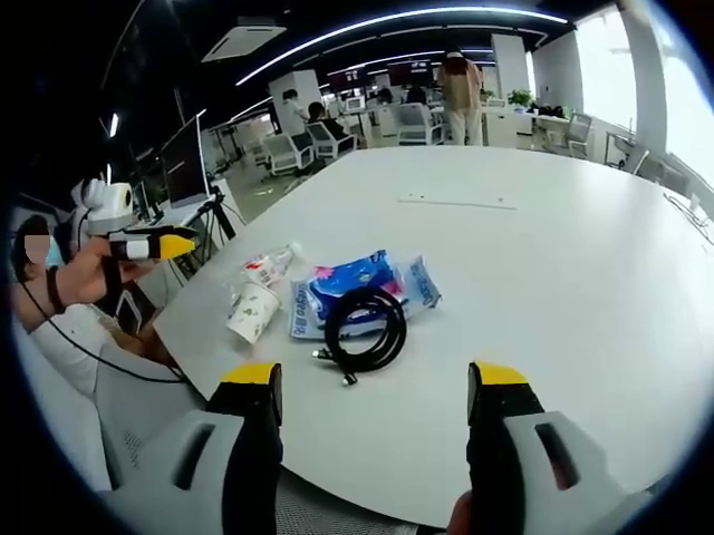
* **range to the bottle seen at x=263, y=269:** 14.8 in
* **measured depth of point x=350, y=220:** 21.1 in
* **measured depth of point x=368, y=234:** 18.5 in
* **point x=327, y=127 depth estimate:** 100.2 in
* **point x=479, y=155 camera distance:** 30.4 in
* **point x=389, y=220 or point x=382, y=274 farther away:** Point x=389, y=220
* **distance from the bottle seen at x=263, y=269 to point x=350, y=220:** 9.4 in
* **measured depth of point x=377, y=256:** 14.3 in
